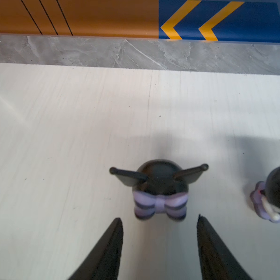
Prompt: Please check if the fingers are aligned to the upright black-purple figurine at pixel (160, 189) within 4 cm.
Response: Yes.

